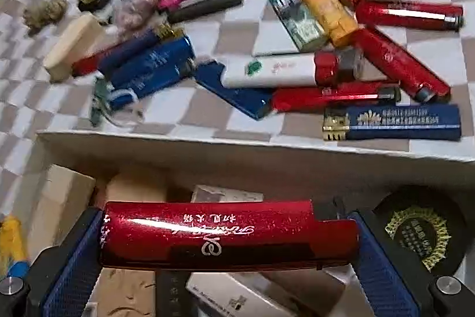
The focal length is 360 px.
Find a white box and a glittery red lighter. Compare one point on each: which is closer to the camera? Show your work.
White box: pixel (261, 150), depth ≈ 15.4 cm
Glittery red lighter: pixel (226, 235), depth ≈ 10.0 cm
Compare the depths: 10.0 < 15.4
Closer to the camera: glittery red lighter
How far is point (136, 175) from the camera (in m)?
0.215
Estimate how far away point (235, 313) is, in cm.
14.9
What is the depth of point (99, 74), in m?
0.347
